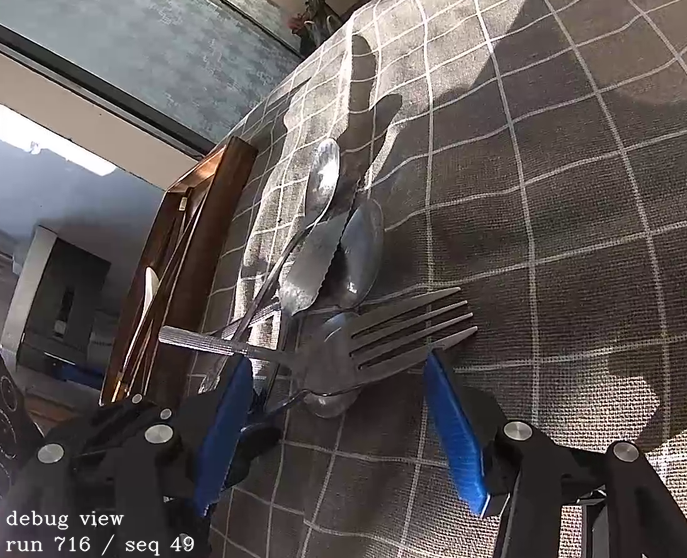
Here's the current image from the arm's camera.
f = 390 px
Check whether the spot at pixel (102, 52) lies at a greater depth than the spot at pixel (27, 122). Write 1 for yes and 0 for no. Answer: 1
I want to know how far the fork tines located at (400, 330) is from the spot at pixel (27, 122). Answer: 856 mm.
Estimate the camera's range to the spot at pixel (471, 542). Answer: 97 mm.
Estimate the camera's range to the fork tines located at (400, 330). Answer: 142 mm.
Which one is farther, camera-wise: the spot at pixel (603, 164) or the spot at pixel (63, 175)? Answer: The spot at pixel (63, 175).
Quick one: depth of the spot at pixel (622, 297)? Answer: 92 mm.
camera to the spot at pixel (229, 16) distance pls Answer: 1341 mm.
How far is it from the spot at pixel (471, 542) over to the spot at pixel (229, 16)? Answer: 1821 mm.
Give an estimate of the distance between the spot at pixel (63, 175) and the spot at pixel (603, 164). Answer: 962 mm.
